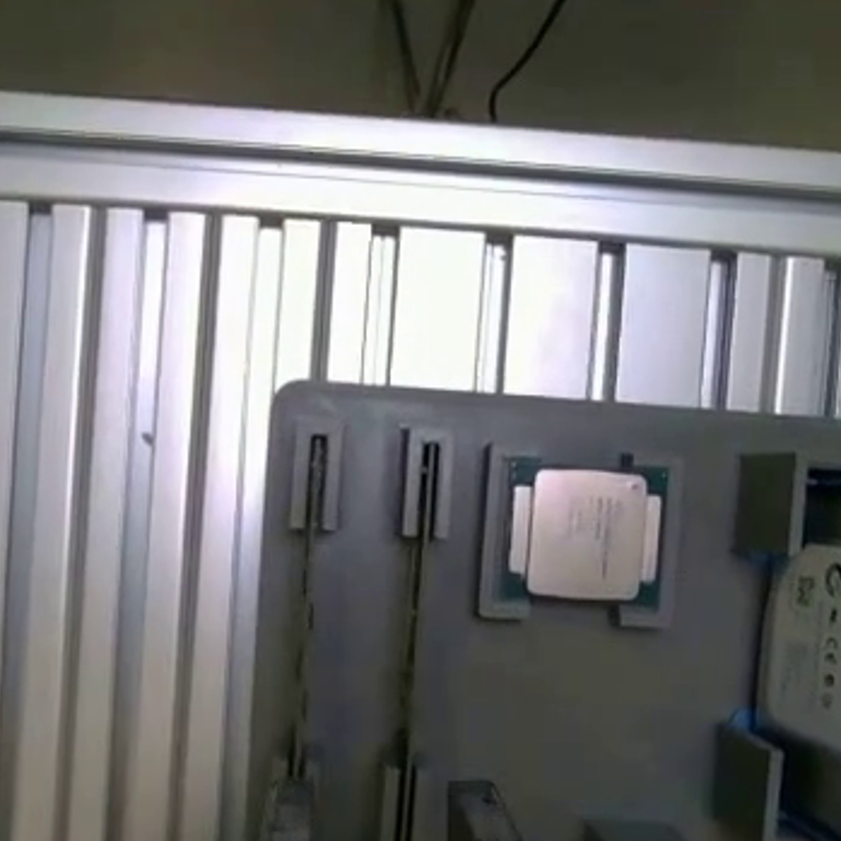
To spot the square silver processor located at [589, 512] near the end of an edge-to-edge sweep of the photo, should the sweep begin at the left or right edge?
left

Which border of the frame, left or right, lies furthest from the square silver processor?
left

